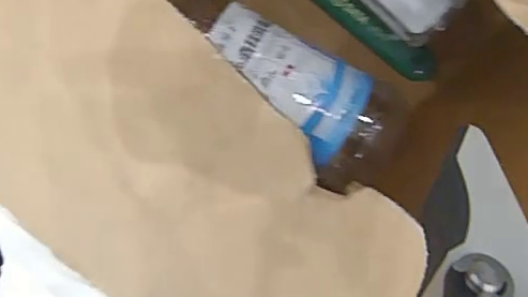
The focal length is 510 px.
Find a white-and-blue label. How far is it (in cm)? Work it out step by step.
Location: (325, 94)
Edges: (247, 8), (353, 131)
Apparent size = sqrt((353 - 247)**2 + (131 - 8)**2) = 162 px
Actual size ~ 8.6 cm
Distance = focal length * actual size / apparent size = 510 * 8.6 / 162 = 27.1 cm
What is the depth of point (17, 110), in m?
0.199
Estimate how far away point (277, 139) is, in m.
0.179
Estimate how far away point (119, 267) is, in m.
0.211
